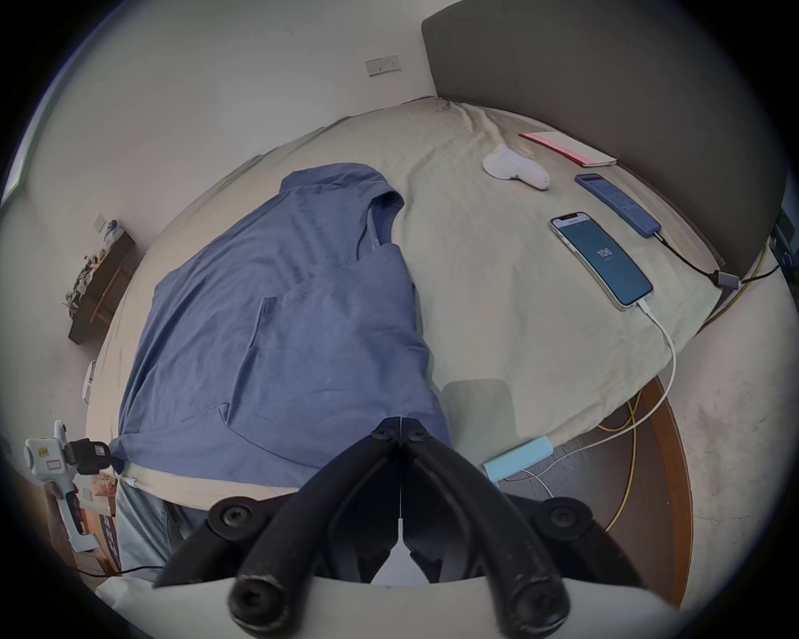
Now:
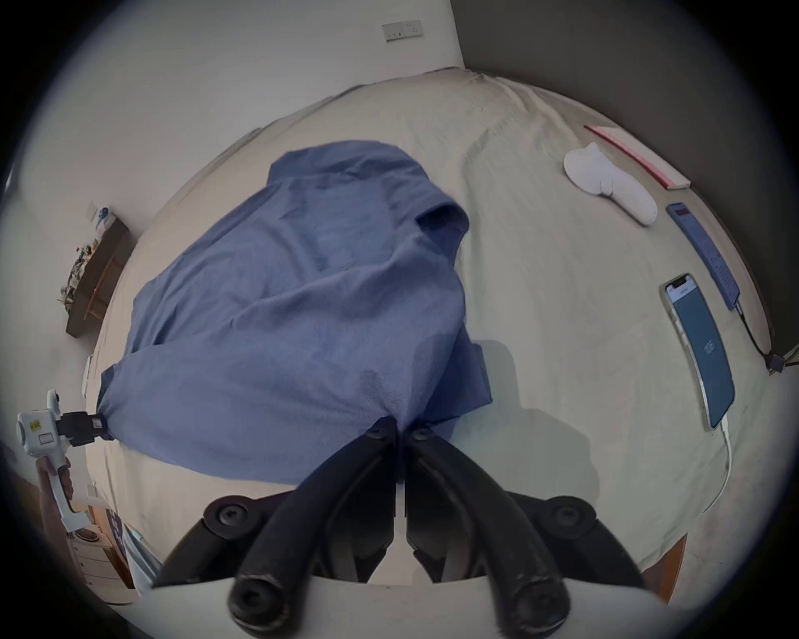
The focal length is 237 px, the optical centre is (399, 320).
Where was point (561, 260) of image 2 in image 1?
[462, 216]
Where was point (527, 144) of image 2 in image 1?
[461, 155]
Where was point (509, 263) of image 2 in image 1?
[427, 221]
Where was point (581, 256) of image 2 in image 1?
[478, 212]
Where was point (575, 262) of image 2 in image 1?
[473, 215]
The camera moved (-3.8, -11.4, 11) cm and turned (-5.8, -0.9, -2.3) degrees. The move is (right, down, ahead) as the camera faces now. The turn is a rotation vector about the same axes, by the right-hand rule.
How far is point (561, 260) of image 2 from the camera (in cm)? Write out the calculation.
Match in image 1: (462, 216)
Lens distortion: too large to triangulate
Depth by eye ≈ 16.1 cm
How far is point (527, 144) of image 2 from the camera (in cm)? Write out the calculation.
Match in image 1: (461, 155)
Lens distortion: too large to triangulate
Depth by eye ≈ 24.5 cm
